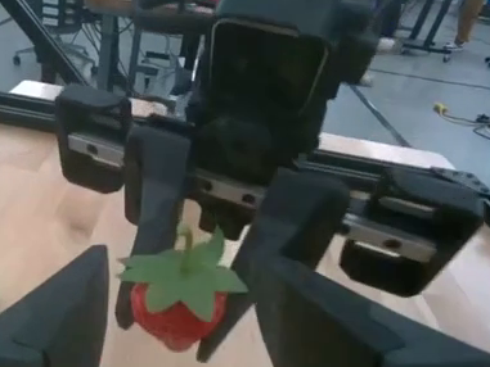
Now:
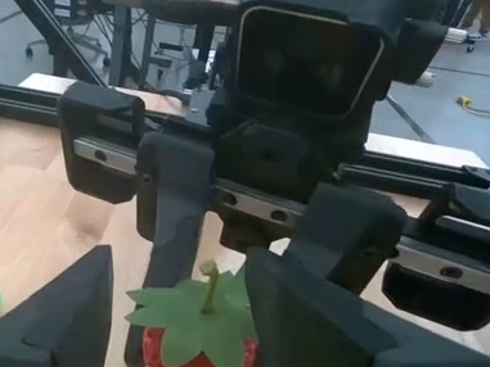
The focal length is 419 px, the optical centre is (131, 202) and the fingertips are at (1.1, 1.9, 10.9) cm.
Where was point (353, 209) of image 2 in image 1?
[307, 190]
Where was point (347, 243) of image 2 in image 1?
[303, 220]
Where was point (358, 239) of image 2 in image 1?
[311, 216]
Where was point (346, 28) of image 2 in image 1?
[297, 39]
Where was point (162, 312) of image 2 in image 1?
[147, 271]
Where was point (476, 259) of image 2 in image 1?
[412, 233]
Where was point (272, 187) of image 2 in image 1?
[242, 175]
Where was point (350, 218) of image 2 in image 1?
[305, 198]
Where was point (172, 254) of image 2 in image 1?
[155, 229]
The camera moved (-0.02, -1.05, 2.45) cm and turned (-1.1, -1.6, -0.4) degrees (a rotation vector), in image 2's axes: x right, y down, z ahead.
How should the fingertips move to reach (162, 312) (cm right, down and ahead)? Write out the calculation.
Same point in image 1: (147, 271)
Lens distortion: small
With the camera's turn undone = (147, 271) rotated by (1.1, 1.6, 0.4) degrees = (158, 263)
Disparity in y = 263 - 312 = -49 px
Pixels from centre = 263 - 202 = 61 px
Depth = (focal length * move down - pixels from centre * move ahead) / disparity = (419 * (-1.05) - 61 * 2.45) / (-49) = (-439.95 - 149.45) / (-49) = -589.4 / (-49) = 12.0 cm
Right of the camera = (x - centre x) * depth / focal length = (162 - 131) * 12.0 / 419 = 0.9 cm
Down from the camera = (y - centre y) * depth / focal length = (312 - 202) * 12.0 / 419 = 3.2 cm
From the fingertips = (right, down, depth) - fingertips = (0.9, 3.2, 12.0) - (1.1, 1.9, 10.9) = (-0.2, 1.3, 1.1) cm
Between the fingers? maybe
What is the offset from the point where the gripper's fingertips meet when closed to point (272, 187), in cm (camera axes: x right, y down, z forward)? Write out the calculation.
Same point in image 1: (242, 175)
Lens distortion: small
With the camera's turn undone = (242, 175) rotated by (1.1, 1.6, 0.4) degrees = (255, 167)
Disparity in y = 167 - 187 = -20 px
Pixels from centre = 167 - 202 = -35 px
Depth = (focal length * move down - pixels from centre * move ahead) / disparity = (419 * (-1.05) - (-35) * 2.45) / (-20) = (-439.95 - (-85.75)) / (-20) = -354.2 / (-20) = 17.7 cm
Right of the camera = (x - centre x) * depth / focal length = (272 - 131) * 17.7 / 419 = 6.0 cm
Down from the camera = (y - centre y) * depth / focal length = (187 - 202) * 17.7 / 419 = -0.6 cm
From the fingertips = (right, down, depth) - fingertips = (6.0, -0.6, 17.7) - (1.1, 1.9, 10.9) = (4.9, -2.5, 6.8) cm
Between the fingers? no
